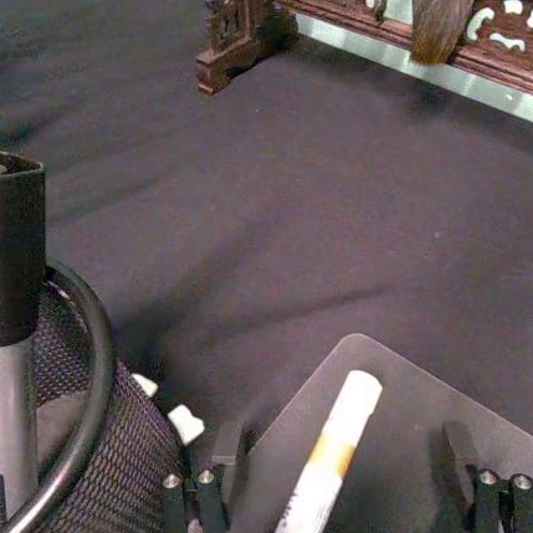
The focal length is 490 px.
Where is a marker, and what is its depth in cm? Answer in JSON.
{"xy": [326, 456], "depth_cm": 18.6}
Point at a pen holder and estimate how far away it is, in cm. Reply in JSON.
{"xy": [91, 395], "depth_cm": 10.9}
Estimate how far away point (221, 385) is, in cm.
21.3
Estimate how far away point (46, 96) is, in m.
0.341
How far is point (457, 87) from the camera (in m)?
0.349
